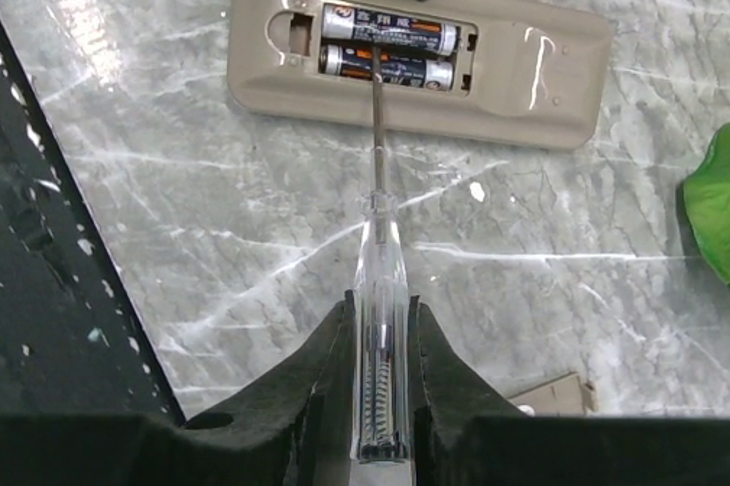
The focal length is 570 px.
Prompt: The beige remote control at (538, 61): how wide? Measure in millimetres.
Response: 41mm wide.

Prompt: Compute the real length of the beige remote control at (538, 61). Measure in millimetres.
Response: That's around 128mm.

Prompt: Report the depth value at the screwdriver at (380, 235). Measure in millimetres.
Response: I'd estimate 154mm.

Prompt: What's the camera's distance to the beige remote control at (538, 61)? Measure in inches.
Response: Roughly 7.6in.

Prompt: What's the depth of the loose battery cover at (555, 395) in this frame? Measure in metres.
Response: Roughly 0.251m from the viewpoint.

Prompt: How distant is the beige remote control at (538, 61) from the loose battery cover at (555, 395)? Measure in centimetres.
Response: Looks like 14.3cm.

